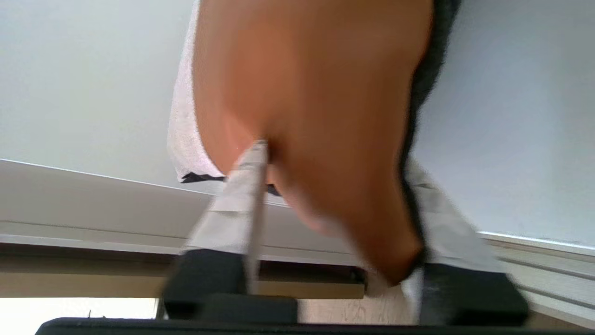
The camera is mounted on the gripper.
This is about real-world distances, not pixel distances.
Q: Kindly provide the distance between the spot at (57, 90) and the spot at (423, 140).
A: 27.5 inches
Q: Which lies at the greater depth: the spot at (112, 111) or the spot at (423, 140)?
A: The spot at (423, 140)
Q: I want to know how far the spot at (23, 134) is from the spot at (106, 24).
A: 8.1 inches
Q: Give an estimate of the distance between the spot at (112, 111) and the spot at (93, 70).
A: 2.7 inches
